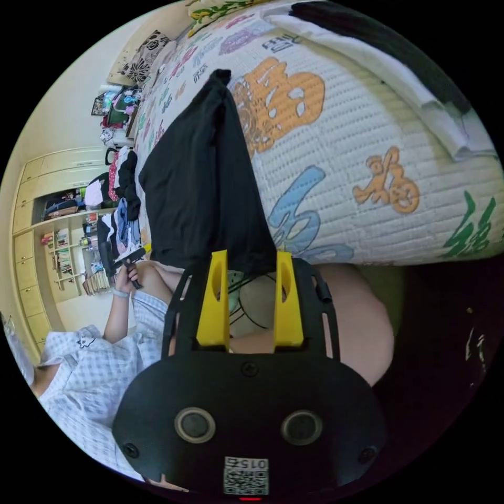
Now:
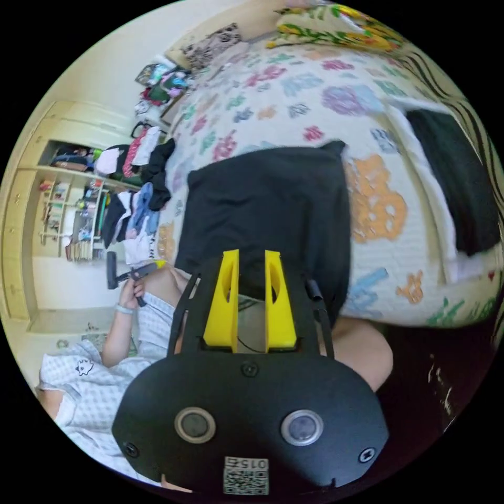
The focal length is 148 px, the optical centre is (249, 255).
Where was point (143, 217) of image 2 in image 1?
[126, 230]
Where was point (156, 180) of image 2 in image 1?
[127, 193]
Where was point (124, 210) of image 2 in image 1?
[108, 229]
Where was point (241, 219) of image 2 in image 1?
[170, 193]
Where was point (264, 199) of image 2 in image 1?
[178, 165]
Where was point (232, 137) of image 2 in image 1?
[161, 126]
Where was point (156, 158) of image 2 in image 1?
[123, 175]
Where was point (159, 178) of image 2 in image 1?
[129, 190]
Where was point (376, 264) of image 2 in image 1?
[298, 166]
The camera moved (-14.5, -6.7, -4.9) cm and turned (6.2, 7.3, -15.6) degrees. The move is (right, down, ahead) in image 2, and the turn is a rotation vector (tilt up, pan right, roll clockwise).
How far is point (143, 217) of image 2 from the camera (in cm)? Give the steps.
Match in image 1: (126, 230)
Lens distortion: too large to triangulate
Depth ≈ 58.4 cm
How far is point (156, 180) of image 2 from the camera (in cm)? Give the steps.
Match in image 1: (127, 193)
Lens distortion: too large to triangulate
Depth ≈ 56.6 cm
